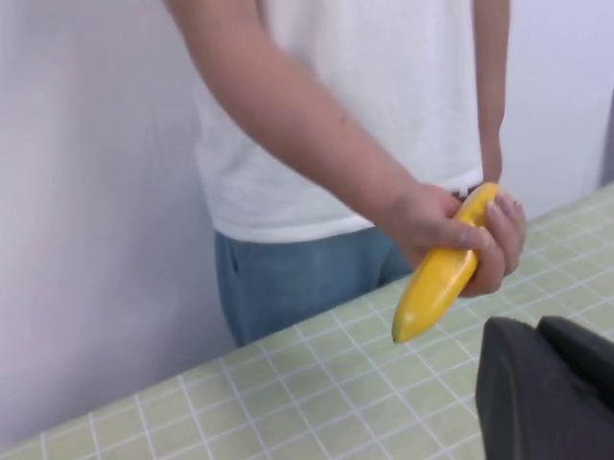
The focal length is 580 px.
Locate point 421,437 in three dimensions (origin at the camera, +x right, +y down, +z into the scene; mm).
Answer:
(110, 182, 547)

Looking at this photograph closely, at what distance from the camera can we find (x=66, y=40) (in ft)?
2.193

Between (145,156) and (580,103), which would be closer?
(145,156)

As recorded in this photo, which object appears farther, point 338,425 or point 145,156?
point 145,156

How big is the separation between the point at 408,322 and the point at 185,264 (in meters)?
0.520

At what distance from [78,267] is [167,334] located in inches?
7.37

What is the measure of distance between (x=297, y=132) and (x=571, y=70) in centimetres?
77.6

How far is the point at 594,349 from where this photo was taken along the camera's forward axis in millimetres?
95

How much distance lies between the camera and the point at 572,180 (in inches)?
45.22

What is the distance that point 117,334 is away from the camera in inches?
34.38

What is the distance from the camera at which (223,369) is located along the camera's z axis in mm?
659

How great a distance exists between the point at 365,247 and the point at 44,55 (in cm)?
44.4

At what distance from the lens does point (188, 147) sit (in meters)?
0.795

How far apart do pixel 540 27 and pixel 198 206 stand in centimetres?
64.4

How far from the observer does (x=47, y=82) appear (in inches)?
26.72

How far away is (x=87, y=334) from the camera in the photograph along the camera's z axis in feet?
2.789

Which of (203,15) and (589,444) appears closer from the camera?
(589,444)

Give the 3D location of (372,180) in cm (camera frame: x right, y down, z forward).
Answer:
(5.8, -5.3, 49.1)

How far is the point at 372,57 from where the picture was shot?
2.030ft

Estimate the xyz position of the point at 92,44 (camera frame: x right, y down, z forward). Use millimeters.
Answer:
(-246, -232, 684)

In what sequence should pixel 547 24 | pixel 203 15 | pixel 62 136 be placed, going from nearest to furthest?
pixel 203 15 → pixel 62 136 → pixel 547 24

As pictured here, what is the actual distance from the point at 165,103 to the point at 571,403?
29.01 inches

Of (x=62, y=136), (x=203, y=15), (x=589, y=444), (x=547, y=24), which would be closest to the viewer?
(x=589, y=444)
